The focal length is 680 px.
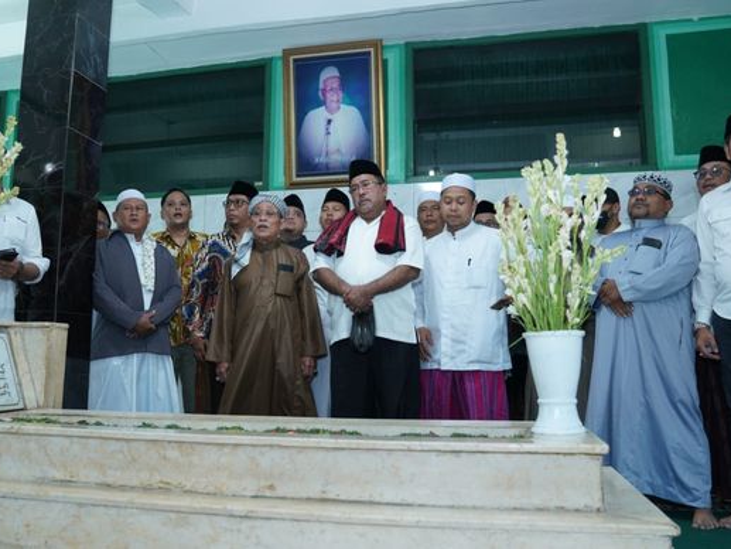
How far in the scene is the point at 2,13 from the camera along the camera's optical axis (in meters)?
5.81

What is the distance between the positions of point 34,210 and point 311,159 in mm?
2619

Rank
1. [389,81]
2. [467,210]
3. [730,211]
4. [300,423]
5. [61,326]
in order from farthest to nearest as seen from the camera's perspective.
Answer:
[389,81] → [467,210] → [730,211] → [61,326] → [300,423]

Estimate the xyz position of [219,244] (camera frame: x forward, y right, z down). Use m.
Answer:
(3.99, -0.86, -0.18)

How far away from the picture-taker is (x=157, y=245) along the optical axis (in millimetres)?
3800

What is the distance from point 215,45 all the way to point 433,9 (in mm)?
1891

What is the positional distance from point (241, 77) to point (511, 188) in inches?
102

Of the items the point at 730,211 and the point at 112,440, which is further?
the point at 730,211

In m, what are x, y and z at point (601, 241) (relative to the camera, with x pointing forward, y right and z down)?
(3.62, 1.25, -0.18)

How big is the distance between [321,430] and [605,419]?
6.06 ft

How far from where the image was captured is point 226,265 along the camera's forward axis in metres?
3.47

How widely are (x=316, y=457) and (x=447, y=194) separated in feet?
7.04

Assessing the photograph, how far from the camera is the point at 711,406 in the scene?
340 centimetres

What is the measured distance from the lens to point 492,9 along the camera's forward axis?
16.8 feet

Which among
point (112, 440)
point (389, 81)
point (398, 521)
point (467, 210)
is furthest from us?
point (389, 81)

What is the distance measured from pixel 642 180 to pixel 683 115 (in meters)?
1.92

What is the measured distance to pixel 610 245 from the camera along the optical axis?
353cm

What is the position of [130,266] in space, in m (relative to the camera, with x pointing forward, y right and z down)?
(3.65, -1.27, -0.04)

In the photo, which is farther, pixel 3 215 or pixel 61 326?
pixel 3 215

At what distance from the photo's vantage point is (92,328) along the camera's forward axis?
12.1ft

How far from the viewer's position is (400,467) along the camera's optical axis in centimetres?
157

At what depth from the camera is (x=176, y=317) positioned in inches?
160

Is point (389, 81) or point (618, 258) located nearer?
point (618, 258)
